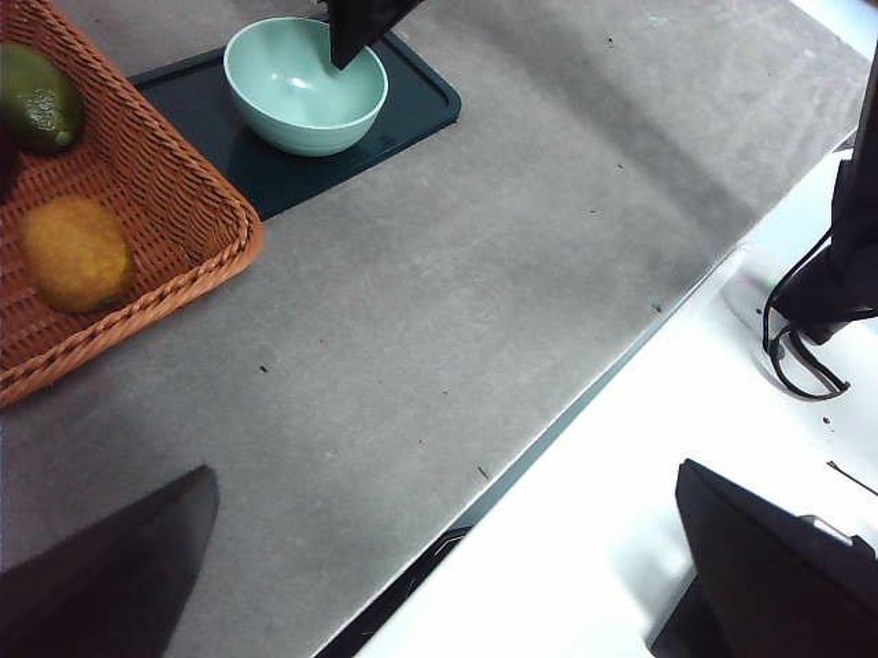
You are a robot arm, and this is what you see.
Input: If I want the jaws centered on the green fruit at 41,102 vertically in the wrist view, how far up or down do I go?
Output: up: 0.068m
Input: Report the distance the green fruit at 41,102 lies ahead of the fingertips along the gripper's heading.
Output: 0.317m
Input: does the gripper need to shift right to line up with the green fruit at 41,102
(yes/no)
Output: no
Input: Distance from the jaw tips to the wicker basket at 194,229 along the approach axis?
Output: 0.306m
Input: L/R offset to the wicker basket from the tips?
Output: left: 0.170m
